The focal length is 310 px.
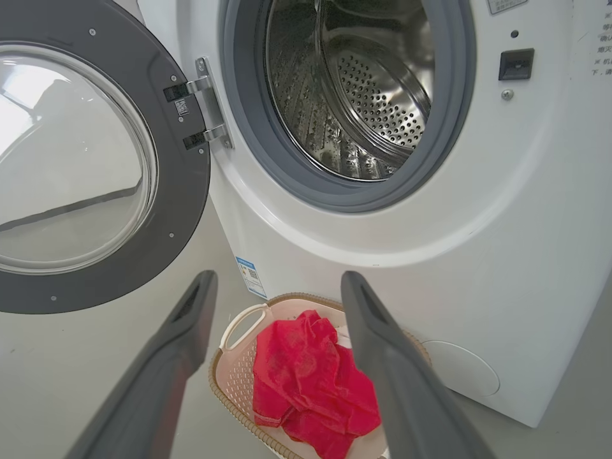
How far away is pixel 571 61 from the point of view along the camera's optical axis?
23.8 centimetres

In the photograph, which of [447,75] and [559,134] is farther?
[447,75]

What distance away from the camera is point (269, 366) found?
47.3cm

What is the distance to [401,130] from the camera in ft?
2.397

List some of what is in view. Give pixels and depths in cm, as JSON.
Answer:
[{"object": "hinge", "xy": [209, 108], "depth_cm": 51.0}]

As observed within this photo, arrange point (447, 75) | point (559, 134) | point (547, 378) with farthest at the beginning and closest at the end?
1. point (547, 378)
2. point (447, 75)
3. point (559, 134)

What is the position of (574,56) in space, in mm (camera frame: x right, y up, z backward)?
(181, 117, -235)

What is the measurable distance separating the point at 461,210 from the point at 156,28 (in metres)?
0.496

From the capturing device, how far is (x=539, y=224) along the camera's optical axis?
30.0 centimetres

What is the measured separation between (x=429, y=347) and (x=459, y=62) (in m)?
0.365

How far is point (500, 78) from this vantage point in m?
0.280

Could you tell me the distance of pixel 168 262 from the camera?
0.536 metres

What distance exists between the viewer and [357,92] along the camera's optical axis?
2.491 ft

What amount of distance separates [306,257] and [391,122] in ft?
1.275

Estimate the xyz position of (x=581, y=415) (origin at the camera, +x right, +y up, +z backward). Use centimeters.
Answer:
(39.5, -26.7, -45.8)

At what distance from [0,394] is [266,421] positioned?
75.2cm

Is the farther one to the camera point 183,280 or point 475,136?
point 183,280

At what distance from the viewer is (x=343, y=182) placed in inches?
18.92
